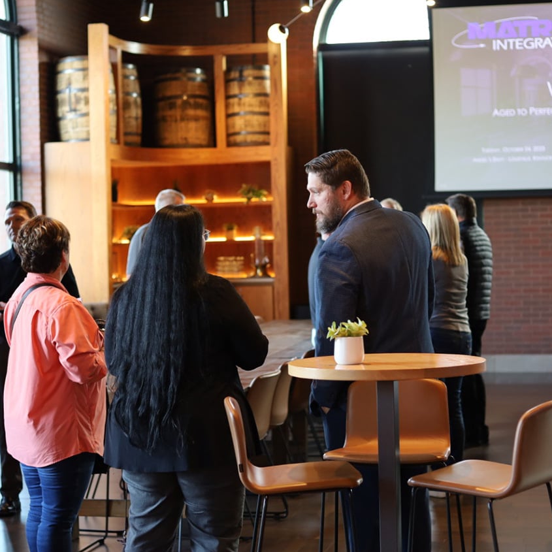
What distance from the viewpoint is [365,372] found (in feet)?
8.76

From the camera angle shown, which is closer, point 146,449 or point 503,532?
point 146,449

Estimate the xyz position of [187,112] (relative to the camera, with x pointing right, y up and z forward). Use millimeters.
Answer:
(-946, 1758, 10381)

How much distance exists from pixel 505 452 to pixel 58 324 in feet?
13.3

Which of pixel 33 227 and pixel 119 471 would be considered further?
pixel 119 471

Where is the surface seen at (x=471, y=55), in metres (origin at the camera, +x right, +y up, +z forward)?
(2.16, 2.43, 10.68)

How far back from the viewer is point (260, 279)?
1040 centimetres

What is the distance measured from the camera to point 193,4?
38.5 ft

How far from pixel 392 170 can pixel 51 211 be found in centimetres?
397

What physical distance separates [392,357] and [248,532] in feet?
7.09

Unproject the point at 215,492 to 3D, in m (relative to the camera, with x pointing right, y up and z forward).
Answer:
(-0.18, -0.63, 2.78)

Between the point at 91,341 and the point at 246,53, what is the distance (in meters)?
7.64

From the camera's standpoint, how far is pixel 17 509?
529 cm

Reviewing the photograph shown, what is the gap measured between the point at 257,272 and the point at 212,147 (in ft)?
4.70

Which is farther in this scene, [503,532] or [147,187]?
[147,187]

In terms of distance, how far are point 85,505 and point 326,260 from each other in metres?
2.17

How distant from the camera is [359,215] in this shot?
3.31m

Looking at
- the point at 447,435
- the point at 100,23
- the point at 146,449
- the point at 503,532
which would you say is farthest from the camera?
the point at 100,23

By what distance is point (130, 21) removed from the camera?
38.9ft

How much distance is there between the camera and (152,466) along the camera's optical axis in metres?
2.74

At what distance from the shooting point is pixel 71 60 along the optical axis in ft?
32.6

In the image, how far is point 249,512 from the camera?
15.3ft

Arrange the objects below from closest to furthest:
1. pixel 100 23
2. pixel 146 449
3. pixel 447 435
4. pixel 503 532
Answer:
pixel 146 449 → pixel 447 435 → pixel 503 532 → pixel 100 23
